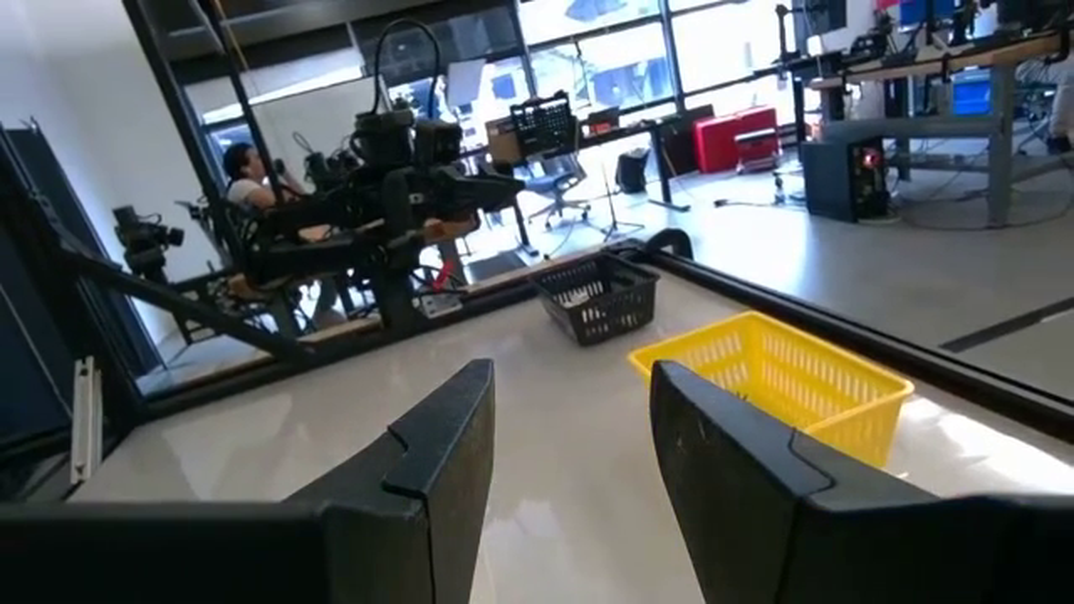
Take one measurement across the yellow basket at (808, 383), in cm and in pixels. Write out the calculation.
Physical size ≈ 16.4 cm
Edge pixels: (676, 338), (896, 419)
Size in pixels = √((896 − 676)² + (419 − 338)²) = 234 px
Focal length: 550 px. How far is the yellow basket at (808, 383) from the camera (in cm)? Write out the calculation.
Distance = focal length × physical size / size in pixels = 550 × 16.4 / 234 = 38.5 cm
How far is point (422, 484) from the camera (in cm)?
6.1
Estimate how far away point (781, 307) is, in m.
0.56
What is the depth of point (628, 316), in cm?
60.1
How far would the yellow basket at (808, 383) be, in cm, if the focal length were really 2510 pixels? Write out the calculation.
Distance = focal length × physical size / size in pixels = 2510 × 16.4 / 234 = 175.9 cm
